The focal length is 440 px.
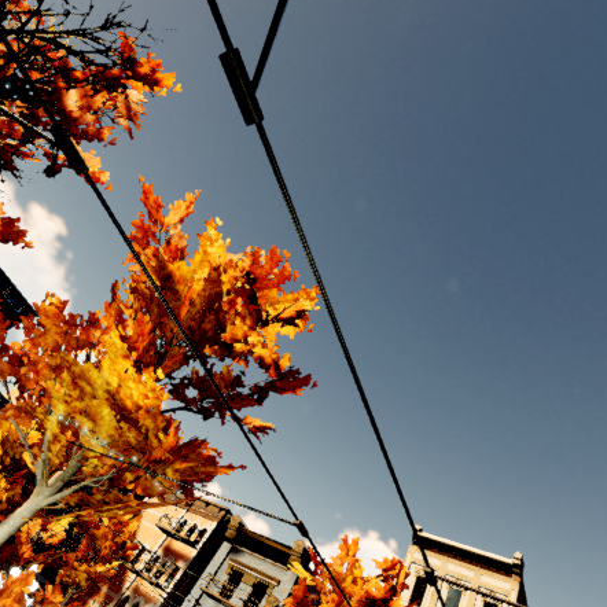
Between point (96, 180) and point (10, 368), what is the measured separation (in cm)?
404

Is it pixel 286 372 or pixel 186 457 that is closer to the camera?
pixel 186 457

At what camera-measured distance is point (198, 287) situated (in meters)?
7.90

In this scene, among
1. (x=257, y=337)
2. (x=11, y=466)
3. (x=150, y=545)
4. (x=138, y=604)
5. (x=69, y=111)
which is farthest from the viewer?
(x=150, y=545)

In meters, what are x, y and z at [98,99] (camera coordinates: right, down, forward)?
(-2.75, -2.74, 6.26)

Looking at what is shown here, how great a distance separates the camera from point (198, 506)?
97.4ft

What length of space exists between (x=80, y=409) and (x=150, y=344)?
1.43 meters

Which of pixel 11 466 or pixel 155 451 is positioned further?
pixel 11 466

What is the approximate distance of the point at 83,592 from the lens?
22.9 meters

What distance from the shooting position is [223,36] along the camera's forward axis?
1642mm

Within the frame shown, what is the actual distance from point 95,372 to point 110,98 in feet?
17.1

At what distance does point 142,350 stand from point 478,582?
2027cm

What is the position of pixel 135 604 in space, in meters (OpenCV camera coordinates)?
(-9.65, 17.50, 25.32)

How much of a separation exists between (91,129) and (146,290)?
2846 millimetres

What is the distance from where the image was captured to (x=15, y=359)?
277 inches

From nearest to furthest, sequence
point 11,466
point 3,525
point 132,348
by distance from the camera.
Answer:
1. point 3,525
2. point 132,348
3. point 11,466

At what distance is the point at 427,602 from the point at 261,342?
1806 centimetres

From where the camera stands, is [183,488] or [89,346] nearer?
[89,346]

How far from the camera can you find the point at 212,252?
25.2 feet

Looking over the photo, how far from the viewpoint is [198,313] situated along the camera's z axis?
743cm

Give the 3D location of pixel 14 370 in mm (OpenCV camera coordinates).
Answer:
(-4273, 1017, 6781)

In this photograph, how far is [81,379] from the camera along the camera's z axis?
6.71 m

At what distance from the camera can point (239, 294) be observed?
837 centimetres
